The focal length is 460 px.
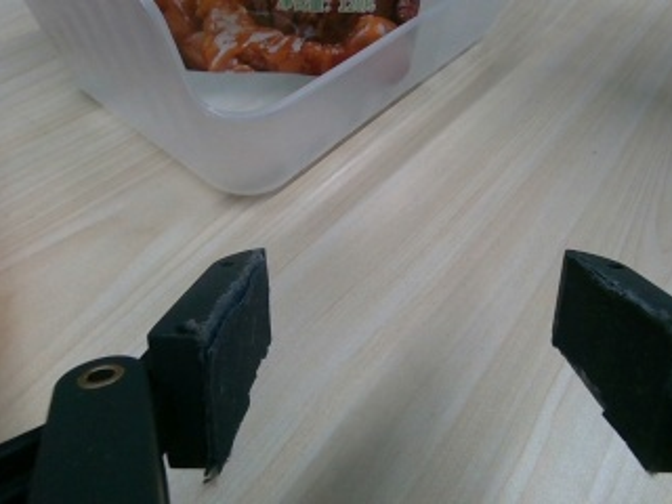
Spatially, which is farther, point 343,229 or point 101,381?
point 343,229

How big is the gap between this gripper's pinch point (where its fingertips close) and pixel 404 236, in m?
0.081

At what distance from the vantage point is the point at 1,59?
0.811ft

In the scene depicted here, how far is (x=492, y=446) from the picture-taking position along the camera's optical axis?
5.67 inches

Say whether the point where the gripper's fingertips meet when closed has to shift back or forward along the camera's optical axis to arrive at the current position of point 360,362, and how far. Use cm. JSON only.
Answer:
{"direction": "forward", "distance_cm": 4.7}

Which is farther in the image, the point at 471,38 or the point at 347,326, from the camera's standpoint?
the point at 471,38

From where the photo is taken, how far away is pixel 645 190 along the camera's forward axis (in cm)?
21.3

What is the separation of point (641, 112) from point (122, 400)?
0.969 ft

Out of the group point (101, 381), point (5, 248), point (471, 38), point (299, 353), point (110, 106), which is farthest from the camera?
point (471, 38)

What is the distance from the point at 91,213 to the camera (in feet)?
0.632

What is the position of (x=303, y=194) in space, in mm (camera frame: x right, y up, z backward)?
(-14, 25, -203)

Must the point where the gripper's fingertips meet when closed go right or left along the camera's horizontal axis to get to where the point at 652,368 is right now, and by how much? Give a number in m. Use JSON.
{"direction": "right", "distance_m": 0.032}

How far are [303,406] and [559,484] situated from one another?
85 mm

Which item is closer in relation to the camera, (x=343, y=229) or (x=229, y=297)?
(x=229, y=297)

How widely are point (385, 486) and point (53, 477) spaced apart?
0.108 metres

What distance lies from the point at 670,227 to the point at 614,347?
0.164 meters

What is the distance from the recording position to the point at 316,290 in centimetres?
17.6

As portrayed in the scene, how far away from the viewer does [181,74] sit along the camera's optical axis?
0.141 m

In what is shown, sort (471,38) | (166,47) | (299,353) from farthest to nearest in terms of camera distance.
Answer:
1. (471,38)
2. (299,353)
3. (166,47)

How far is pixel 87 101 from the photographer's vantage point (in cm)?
23.2

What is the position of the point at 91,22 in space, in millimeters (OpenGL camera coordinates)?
(-82, 78, -161)

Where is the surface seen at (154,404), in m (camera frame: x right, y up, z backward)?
(-0.026, -0.022, -0.068)

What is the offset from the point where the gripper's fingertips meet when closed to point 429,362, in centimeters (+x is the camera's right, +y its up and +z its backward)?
(1.4, -3.2, -4.8)

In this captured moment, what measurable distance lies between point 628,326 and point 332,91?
0.138 meters

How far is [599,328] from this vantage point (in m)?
0.083

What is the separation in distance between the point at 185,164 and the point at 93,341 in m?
0.079

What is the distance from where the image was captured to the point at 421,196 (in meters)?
0.205
